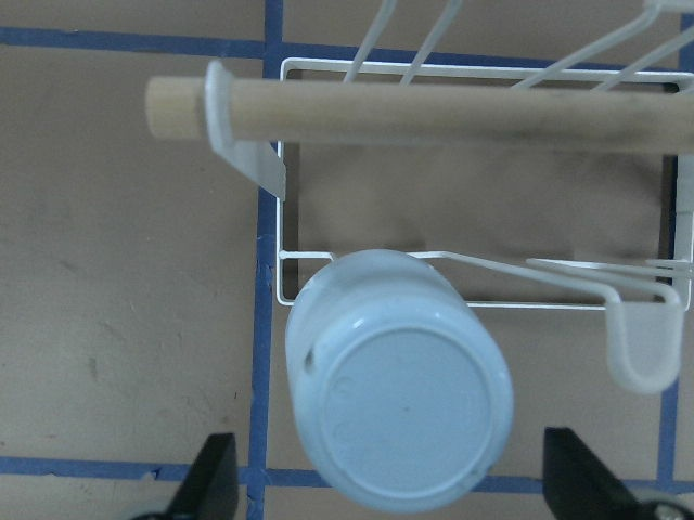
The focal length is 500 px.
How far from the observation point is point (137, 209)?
27.8cm

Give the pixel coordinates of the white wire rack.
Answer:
(639, 356)

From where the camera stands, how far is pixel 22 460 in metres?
0.283

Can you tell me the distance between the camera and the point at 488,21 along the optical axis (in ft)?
0.915

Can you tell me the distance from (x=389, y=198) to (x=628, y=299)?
0.148 metres

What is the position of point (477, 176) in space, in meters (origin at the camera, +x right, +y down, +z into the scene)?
(0.072, -0.047, 0.282)

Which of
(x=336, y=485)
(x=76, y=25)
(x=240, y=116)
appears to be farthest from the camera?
(x=76, y=25)

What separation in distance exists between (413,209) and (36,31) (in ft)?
0.748

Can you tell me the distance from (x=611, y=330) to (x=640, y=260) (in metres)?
0.183

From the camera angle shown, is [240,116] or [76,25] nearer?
[240,116]

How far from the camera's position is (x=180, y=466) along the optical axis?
285 millimetres

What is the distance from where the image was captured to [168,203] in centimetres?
27.9

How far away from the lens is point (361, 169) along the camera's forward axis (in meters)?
0.280

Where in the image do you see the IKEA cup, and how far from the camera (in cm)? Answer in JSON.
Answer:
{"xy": [400, 417], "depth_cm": 12.6}

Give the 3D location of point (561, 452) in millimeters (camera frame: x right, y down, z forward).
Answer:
(56, 51, 133)

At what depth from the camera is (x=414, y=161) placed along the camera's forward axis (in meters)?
0.280

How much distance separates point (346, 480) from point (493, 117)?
0.093 metres

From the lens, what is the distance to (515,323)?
28.6cm

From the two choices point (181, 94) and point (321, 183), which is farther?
point (321, 183)
